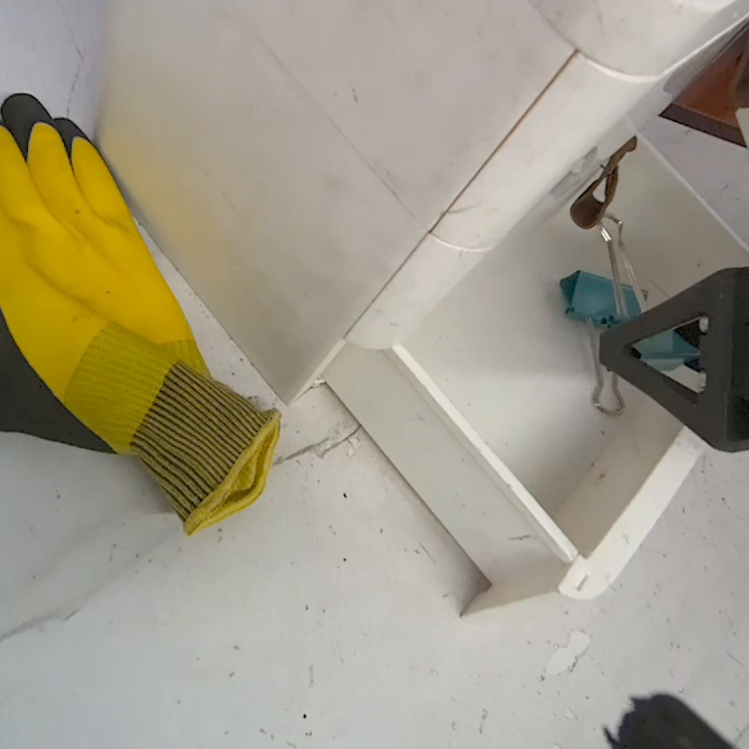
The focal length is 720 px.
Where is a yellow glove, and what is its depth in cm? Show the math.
Pixel: (96, 324)
Edge pixels: (33, 368), (162, 279)
Apparent size = sqrt((162 - 33)**2 + (368 - 279)**2) = 157 px
Real size ~ 7.5 cm
Distance = focal length * real size / apparent size = 720 * 7.5 / 157 = 34.4 cm
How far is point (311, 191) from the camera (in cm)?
27.3
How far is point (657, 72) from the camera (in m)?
0.18
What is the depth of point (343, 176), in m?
0.26
